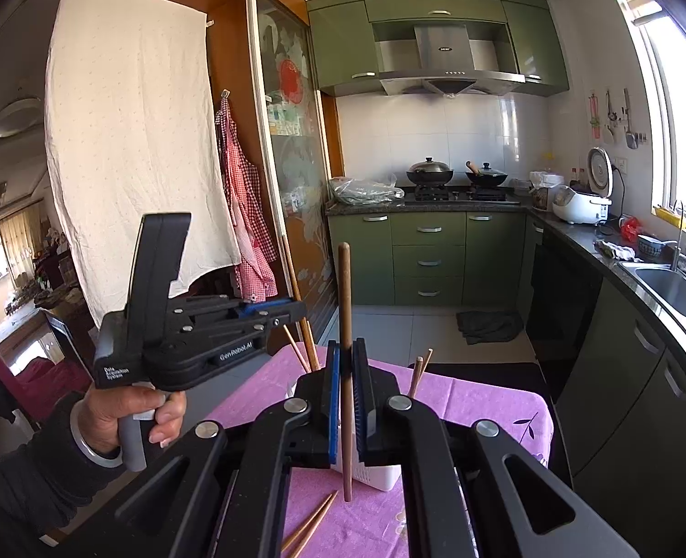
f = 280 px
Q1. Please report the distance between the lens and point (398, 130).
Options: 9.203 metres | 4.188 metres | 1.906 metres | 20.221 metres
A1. 1.906 metres

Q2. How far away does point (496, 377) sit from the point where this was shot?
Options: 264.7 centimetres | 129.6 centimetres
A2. 129.6 centimetres

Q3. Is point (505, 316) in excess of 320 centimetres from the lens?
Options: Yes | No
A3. No

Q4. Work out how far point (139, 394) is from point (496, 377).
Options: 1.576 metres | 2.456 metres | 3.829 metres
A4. 1.576 metres

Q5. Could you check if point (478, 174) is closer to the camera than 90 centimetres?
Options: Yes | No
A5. No

